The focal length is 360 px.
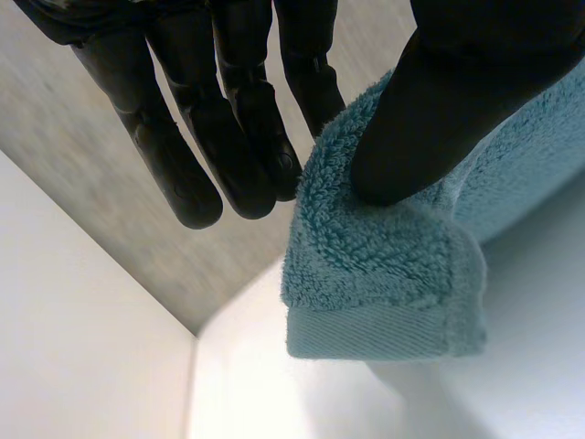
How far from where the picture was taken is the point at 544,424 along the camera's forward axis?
0.645ft

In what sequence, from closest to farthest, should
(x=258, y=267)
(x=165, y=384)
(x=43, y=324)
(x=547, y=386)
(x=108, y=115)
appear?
(x=547, y=386)
(x=43, y=324)
(x=165, y=384)
(x=108, y=115)
(x=258, y=267)

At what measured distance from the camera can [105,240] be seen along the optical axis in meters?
0.626

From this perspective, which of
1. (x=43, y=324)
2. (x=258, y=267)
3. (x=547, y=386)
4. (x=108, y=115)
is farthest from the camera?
(x=258, y=267)

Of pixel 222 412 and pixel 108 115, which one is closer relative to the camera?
pixel 222 412

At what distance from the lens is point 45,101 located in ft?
1.869

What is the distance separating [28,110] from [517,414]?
72.2 cm

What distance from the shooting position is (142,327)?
54.2 cm

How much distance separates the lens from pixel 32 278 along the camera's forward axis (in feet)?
1.404

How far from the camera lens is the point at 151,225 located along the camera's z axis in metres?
0.639

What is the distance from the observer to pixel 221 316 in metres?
0.657

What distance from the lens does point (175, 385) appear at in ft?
1.644

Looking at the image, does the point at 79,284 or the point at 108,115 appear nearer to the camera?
the point at 79,284

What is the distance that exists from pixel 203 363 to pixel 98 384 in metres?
0.185

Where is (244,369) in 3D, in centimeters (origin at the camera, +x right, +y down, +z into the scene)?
(-6.3, 18.9, 45.8)

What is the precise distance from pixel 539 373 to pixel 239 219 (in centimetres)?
52.4

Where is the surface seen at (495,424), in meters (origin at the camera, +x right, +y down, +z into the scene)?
(0.122, 0.121, 0.213)

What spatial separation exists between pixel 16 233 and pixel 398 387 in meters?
0.493

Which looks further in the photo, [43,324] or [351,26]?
[351,26]

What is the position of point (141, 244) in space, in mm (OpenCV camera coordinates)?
(-272, 40, 641)

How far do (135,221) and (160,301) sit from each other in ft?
0.504

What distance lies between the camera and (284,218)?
68.4 cm

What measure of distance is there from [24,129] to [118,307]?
0.328m
